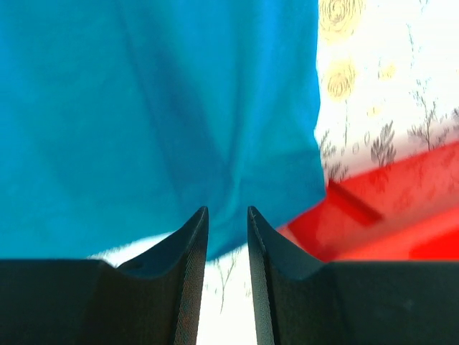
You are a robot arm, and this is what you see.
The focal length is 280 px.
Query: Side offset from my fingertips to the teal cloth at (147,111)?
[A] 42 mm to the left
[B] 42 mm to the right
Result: [A]
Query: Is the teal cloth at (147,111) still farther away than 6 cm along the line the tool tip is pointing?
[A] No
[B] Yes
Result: [A]
